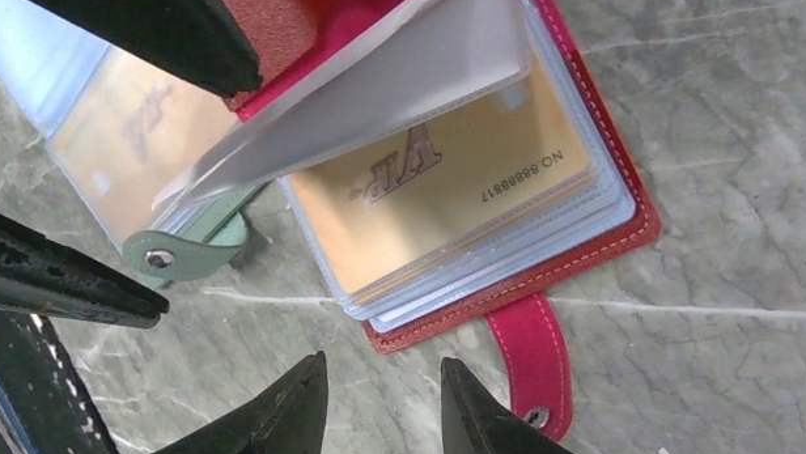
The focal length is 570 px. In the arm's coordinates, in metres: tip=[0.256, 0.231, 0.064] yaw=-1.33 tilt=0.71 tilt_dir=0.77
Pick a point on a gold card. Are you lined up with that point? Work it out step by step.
Gold card: at (453, 183)
Spot straight below the gripper: (441, 319)
Offset right in the picture ≈ 0.007 m
Offset up in the picture ≈ 0.047 m
Picture right, in the arm's axes = (cos(yaw), sin(yaw)) = (cos(-1.33), sin(-1.33)) = (0.238, -0.971)
Picture up, in the arm's axes = (-sin(yaw), cos(yaw)) = (0.971, 0.238)
Move = offset right × picture right + offset up × picture up = 0.007 × (0.238, -0.971) + 0.047 × (0.971, 0.238) = (0.047, 0.004) m
New position = tip + move = (0.256, 0.231) + (0.047, 0.004) = (0.303, 0.235) m
Distance to move = √(0.047² + 0.004²) = 0.047 m
Lined up (within 0.02 m)? 0.047 ≥ 0.02, so no
